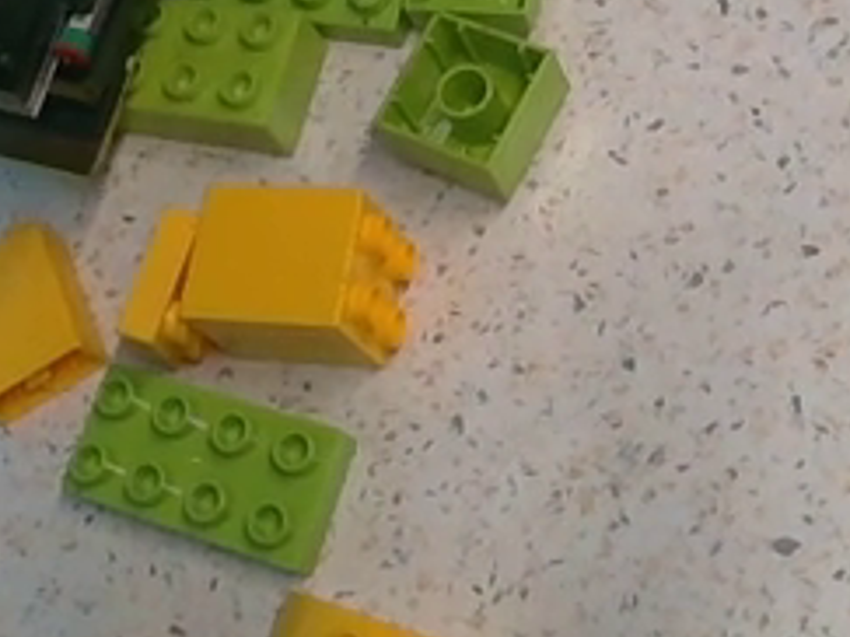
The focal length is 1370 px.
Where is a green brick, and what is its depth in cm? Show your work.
Position in the image: (194, 460)
Opposite edges: (186, 533), (232, 397)
Size in the image = sqrt((232 - 186)**2 + (533 - 397)**2) = 144 px
Physical size ~ 3.1 cm
Distance from the camera = focal length * physical size / size in the image = 1370 * 3.1 / 144 = 29.5 cm
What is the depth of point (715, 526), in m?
0.27
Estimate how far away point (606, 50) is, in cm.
32.5
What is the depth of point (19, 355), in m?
0.33
